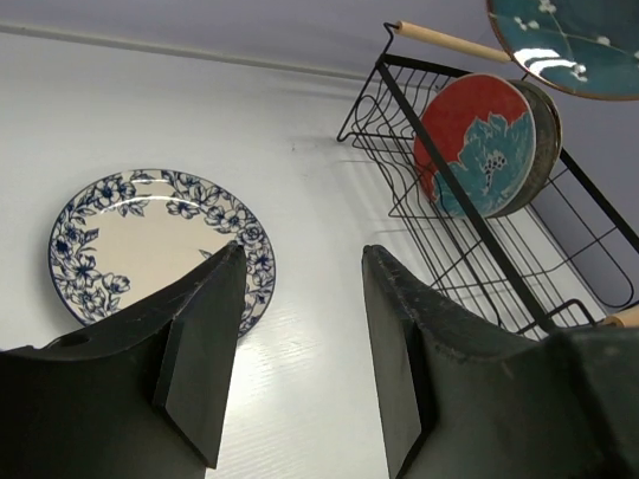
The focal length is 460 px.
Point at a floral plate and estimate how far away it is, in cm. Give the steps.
Pixel: (140, 227)
Endpoints: (49, 241), (274, 258)
Size in the image = sqrt((274 - 49)**2 + (258 - 241)**2) = 226 px
Actual size ~ 21.2 cm
Distance from the camera = focal length * actual size / size in the image = 460 * 21.2 / 226 = 43.2 cm
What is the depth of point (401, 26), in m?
0.619
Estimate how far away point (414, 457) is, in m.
0.076
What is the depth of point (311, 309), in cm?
50.1
